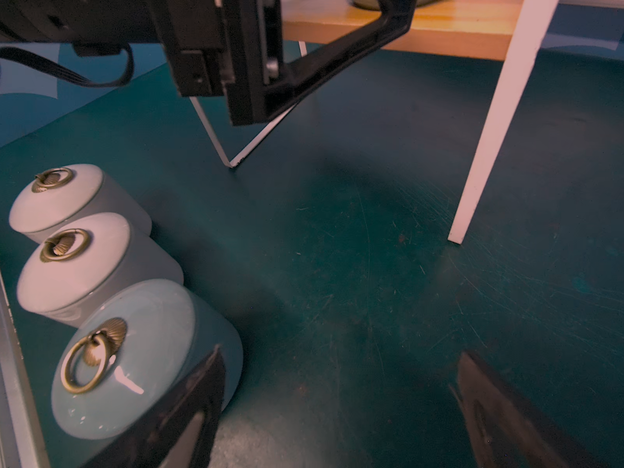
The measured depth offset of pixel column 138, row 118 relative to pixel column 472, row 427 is 16.0 inches.
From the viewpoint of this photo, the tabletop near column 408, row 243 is 9.8 inches away.
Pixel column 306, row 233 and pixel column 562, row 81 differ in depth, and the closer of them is pixel column 306, row 233.
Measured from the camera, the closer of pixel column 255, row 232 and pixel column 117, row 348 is pixel column 117, row 348.
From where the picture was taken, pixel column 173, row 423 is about 2.9 inches away.
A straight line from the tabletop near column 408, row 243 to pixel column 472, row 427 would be 7.0 inches long.
